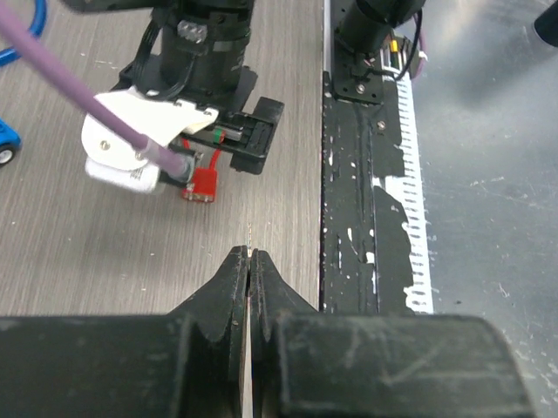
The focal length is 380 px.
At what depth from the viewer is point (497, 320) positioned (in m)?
0.436

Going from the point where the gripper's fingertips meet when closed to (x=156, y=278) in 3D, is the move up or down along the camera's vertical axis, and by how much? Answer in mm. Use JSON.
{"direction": "down", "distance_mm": 48}

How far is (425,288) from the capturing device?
0.426 metres

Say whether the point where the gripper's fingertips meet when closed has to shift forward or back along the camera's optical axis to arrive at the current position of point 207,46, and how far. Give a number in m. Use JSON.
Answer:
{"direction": "forward", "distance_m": 0.074}

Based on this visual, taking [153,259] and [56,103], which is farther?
[56,103]

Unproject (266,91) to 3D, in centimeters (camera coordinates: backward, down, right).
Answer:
(-46.7, -14.5, -1.7)

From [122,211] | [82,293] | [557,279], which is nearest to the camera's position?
[82,293]

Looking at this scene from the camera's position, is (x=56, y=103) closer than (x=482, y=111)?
Yes

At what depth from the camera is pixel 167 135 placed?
211 millimetres

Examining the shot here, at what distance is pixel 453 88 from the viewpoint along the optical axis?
21.86 inches

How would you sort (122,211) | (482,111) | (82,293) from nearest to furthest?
(82,293)
(122,211)
(482,111)

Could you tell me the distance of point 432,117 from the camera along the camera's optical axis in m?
0.524

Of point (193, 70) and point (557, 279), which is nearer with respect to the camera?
point (193, 70)

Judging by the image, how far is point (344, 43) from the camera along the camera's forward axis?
20.15 inches

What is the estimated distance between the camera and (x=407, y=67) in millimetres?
539

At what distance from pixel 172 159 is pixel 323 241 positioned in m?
0.261

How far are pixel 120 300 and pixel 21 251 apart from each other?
4.01 inches

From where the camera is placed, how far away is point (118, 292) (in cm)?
34.1

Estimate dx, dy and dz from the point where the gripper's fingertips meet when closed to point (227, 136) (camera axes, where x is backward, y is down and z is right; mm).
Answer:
(-98, -67, -21)

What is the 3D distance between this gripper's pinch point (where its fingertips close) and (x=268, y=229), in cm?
25.5

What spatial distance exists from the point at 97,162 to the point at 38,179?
21.2 cm

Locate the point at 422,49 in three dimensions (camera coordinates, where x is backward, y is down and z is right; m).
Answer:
(-0.569, -0.236, 0.210)

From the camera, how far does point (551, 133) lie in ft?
1.881

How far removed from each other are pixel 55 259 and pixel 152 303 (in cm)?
9.9

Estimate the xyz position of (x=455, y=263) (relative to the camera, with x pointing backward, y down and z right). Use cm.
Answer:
(-44.8, 6.3, 20.3)

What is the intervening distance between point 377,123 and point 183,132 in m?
0.326

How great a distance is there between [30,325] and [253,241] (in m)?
0.363
